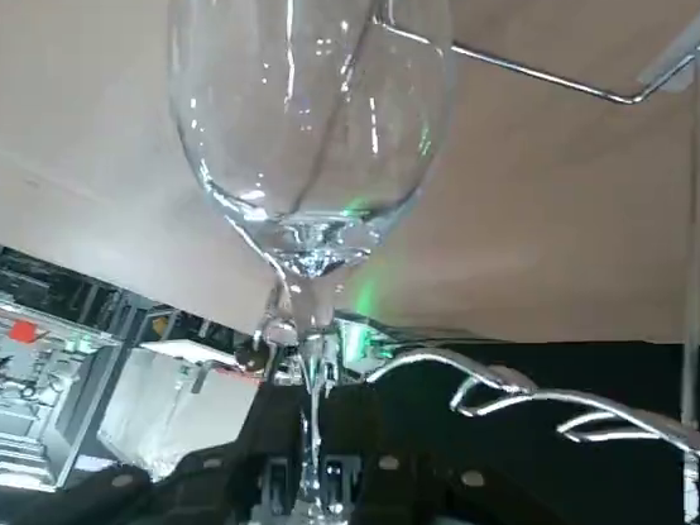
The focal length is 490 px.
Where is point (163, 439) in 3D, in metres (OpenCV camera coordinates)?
(-1.486, 1.412, 3.904)

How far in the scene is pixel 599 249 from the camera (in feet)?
1.86

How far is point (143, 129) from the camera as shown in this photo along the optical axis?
22.48 inches

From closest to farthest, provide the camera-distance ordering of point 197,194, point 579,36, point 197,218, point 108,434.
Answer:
point 579,36 < point 197,194 < point 197,218 < point 108,434

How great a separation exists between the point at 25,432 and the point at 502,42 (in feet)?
19.58

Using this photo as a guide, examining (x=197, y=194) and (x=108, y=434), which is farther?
(x=108, y=434)

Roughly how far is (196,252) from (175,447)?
333.6cm

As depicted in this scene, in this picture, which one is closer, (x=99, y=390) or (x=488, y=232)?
(x=488, y=232)

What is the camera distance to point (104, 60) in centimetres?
46.5

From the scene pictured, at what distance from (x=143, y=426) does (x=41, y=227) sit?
141.10 inches

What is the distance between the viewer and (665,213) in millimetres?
470

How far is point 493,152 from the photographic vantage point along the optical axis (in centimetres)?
45.1

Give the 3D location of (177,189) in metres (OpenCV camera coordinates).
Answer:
(-0.251, -0.107, 0.708)

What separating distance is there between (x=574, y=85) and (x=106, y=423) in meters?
5.29

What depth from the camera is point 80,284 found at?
179.99 inches

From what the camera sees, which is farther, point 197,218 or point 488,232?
point 197,218

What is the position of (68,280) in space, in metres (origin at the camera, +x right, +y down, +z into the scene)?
(-2.638, 0.166, 4.555)

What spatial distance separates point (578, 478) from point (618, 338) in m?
0.46

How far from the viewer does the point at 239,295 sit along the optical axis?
122.4 cm

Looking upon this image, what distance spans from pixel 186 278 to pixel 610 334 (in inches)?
36.59

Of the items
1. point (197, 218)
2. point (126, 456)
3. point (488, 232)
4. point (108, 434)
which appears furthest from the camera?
point (108, 434)

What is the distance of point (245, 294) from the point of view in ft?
3.92

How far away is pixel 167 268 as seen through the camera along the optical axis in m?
1.16
